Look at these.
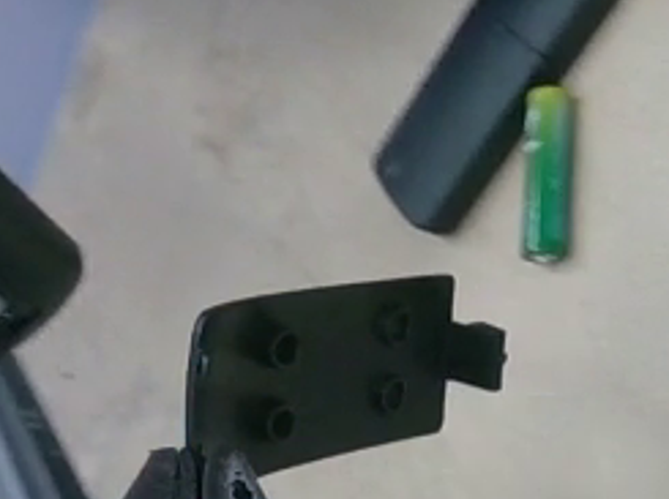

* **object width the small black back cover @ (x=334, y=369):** 0.025 m
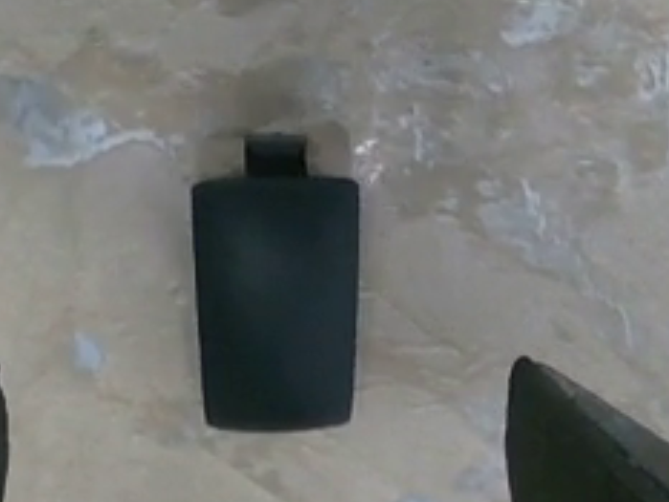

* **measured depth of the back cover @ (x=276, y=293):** 0.188 m
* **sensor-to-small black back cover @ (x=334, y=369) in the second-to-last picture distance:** 0.158 m
